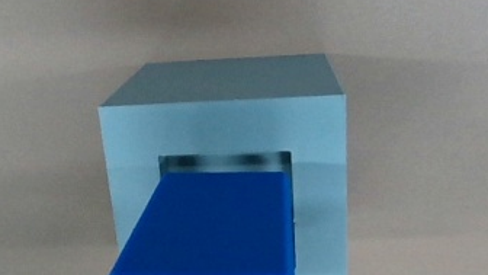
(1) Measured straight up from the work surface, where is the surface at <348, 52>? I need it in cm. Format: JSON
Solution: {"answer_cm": 0.0}
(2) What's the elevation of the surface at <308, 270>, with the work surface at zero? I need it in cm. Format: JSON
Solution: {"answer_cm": 7.8}
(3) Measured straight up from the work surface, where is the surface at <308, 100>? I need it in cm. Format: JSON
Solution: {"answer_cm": 7.8}
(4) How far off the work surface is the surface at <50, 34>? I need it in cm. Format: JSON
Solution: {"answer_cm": 0.0}
